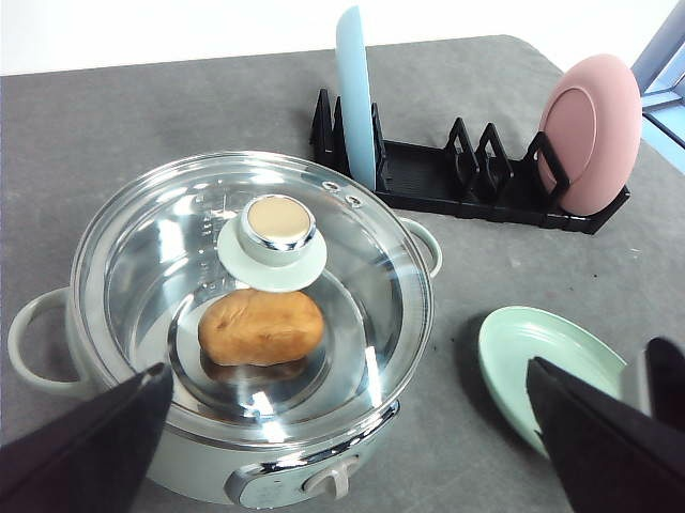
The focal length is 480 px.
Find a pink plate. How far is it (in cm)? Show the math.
Position in the image: (594, 134)
Endpoints: (578, 63), (611, 199)
Apparent size = √((611 - 578)² + (199 - 63)²) = 140 px
Actual size ≈ 17.6 cm
Distance from the camera = focal length · actual size / apparent size = 480 · 17.6 / 140 = 60.3 cm
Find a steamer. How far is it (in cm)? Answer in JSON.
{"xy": [406, 353], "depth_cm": 33.3}
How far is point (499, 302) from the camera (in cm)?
56.8
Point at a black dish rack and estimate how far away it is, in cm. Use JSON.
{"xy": [450, 176], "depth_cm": 67.5}
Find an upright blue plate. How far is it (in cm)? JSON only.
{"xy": [354, 96], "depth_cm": 46.9}
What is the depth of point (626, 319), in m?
0.604
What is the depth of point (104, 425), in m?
0.084
